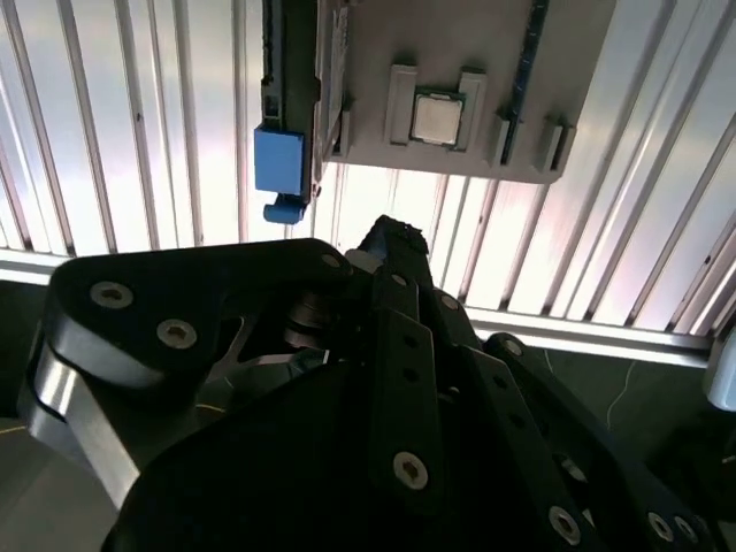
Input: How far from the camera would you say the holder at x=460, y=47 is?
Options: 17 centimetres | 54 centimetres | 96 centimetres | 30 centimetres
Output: 30 centimetres
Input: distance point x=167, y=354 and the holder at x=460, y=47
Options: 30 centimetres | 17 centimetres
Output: 30 centimetres
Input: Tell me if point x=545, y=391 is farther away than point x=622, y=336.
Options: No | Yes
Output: No
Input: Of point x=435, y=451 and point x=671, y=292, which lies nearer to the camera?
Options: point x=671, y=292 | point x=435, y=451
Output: point x=435, y=451
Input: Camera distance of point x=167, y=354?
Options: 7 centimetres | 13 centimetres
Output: 7 centimetres
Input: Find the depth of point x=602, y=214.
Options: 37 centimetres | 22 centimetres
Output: 37 centimetres
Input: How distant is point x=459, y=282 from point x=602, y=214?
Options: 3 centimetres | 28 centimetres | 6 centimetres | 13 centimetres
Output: 13 centimetres
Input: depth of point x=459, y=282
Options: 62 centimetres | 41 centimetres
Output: 41 centimetres
